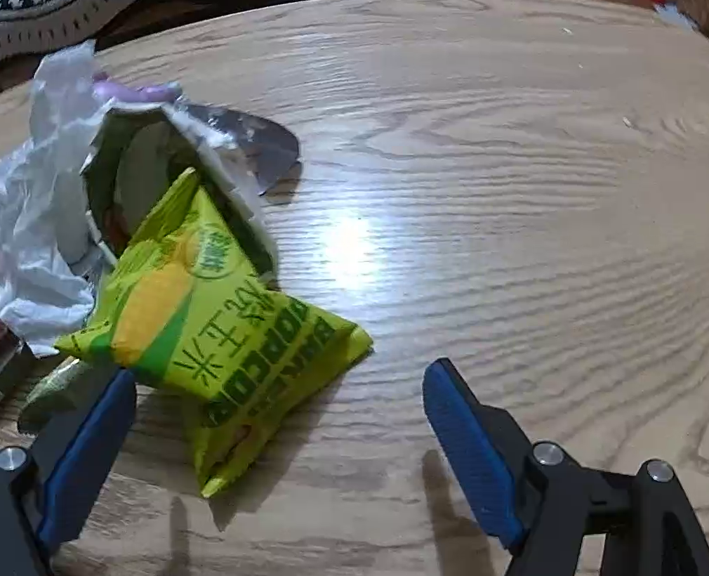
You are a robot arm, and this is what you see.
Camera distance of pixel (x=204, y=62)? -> 27.3 centimeters.
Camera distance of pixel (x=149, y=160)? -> 14.2 centimeters.
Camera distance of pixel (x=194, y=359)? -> 10.9 centimeters.
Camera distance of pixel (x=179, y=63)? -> 27.7 centimeters.
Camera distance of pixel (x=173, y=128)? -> 13.2 centimeters.
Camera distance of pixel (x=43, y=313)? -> 14.5 centimeters.
